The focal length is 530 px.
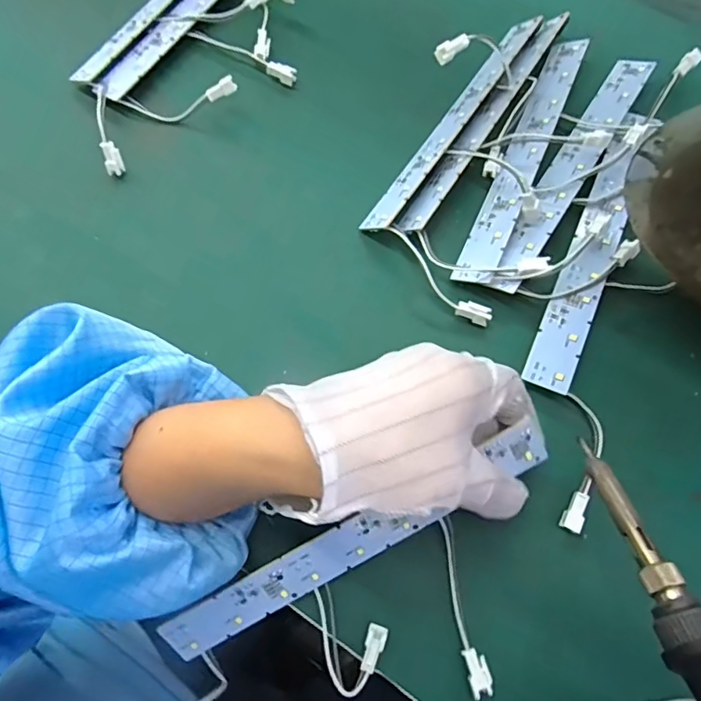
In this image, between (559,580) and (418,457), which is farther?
(559,580)

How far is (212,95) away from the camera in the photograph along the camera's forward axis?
1.093ft

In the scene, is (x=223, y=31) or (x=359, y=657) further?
(x=223, y=31)

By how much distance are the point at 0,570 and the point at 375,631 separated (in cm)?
15.6

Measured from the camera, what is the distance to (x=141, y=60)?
352 millimetres

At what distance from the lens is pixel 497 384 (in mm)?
228

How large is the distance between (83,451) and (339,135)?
25.4 centimetres

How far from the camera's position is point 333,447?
189 mm

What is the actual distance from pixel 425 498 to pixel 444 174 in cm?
20.2

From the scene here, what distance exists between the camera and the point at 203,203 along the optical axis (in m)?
0.332

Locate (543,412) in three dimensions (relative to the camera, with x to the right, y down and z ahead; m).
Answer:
(0.105, 0.034, 0.288)

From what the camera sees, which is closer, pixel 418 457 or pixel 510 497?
pixel 418 457

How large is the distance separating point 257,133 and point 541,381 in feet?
0.782

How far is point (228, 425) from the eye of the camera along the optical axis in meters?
0.206

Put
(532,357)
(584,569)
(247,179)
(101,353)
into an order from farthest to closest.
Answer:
(247,179)
(532,357)
(584,569)
(101,353)

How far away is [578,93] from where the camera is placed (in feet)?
1.153

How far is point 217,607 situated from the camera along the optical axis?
0.804 ft

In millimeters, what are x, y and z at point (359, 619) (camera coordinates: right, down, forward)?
(4, 127, 249)

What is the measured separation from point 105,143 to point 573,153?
0.941 feet

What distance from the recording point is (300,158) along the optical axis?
34.6cm

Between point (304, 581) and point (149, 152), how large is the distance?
0.278 metres

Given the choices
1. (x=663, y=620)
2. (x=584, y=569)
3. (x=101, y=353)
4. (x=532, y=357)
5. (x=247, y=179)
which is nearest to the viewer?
(x=663, y=620)

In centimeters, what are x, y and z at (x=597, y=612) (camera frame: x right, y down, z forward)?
(11.4, 12.1, 24.5)
